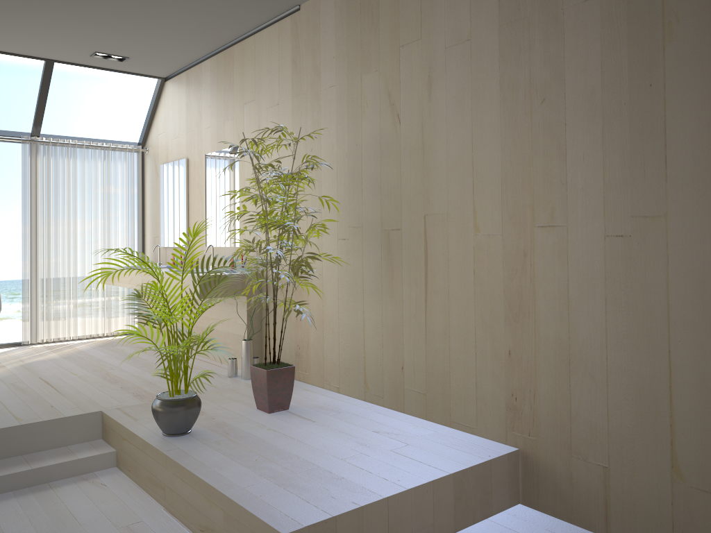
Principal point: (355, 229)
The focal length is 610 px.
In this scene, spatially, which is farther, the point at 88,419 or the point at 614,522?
the point at 88,419

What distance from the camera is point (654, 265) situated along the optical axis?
2494 millimetres

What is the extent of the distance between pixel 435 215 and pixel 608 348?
1180 millimetres

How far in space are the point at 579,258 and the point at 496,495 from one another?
1178 mm

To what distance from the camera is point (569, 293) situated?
2.79 m

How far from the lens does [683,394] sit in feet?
7.89

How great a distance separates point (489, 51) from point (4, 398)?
3.77 m

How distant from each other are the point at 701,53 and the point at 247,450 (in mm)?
2647

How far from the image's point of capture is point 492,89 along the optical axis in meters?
3.13

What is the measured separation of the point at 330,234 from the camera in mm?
4204

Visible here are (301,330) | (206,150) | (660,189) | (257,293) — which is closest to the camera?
(660,189)

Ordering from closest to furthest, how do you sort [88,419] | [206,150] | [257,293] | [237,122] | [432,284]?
[432,284], [88,419], [257,293], [237,122], [206,150]

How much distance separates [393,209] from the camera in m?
3.71

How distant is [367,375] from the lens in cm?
390

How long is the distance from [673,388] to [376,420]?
1.63 meters

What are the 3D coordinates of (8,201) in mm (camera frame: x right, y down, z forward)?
(-8470, -685, 15011)

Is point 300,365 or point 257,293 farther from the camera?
point 257,293

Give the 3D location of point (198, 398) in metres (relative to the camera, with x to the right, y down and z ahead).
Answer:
(-0.84, 0.91, 3.30)

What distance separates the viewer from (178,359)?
120 inches

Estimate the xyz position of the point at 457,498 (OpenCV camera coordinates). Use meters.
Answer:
(0.45, 1.19, 2.71)

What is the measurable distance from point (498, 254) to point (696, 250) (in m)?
0.94

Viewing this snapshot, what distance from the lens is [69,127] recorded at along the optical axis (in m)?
15.7

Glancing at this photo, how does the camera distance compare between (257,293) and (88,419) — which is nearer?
(88,419)
